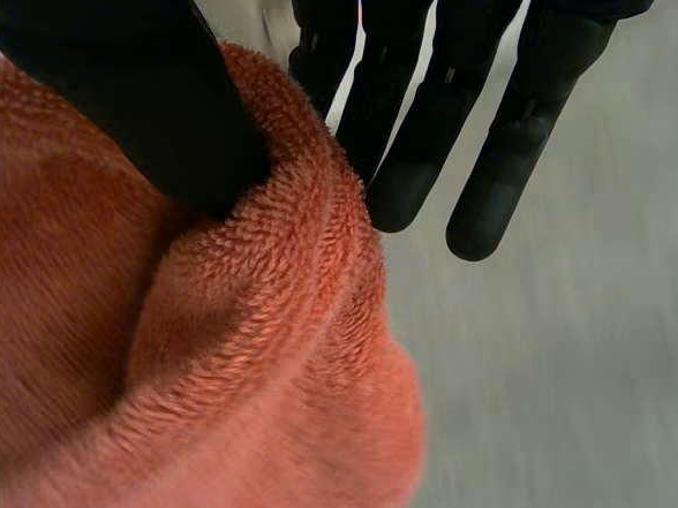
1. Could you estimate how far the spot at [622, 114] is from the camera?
About 707 mm.
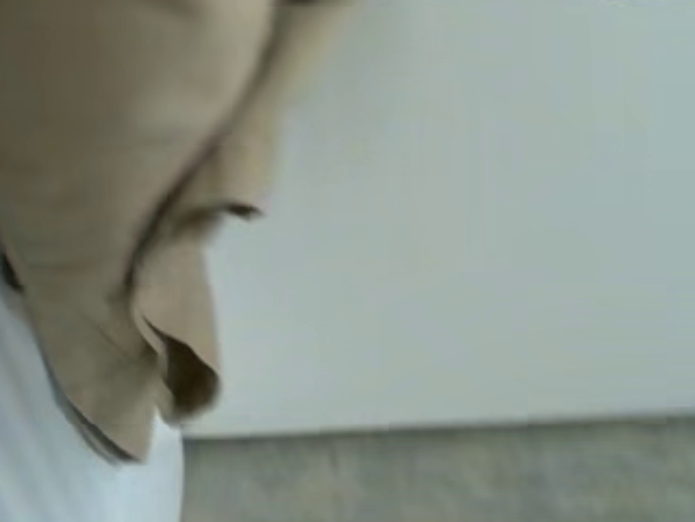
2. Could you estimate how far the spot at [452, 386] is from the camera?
About 757 mm.
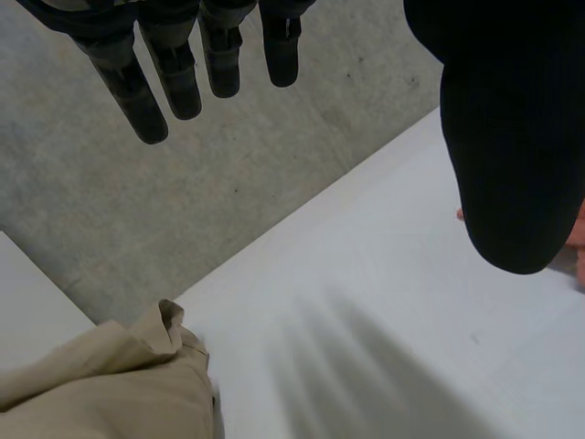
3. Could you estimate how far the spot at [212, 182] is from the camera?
About 671 mm.
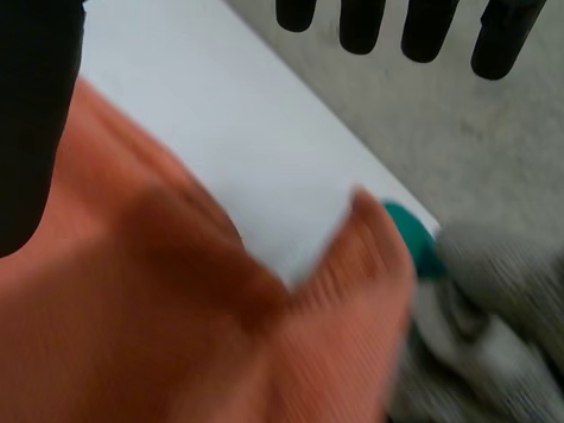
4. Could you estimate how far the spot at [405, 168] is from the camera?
About 623 mm.
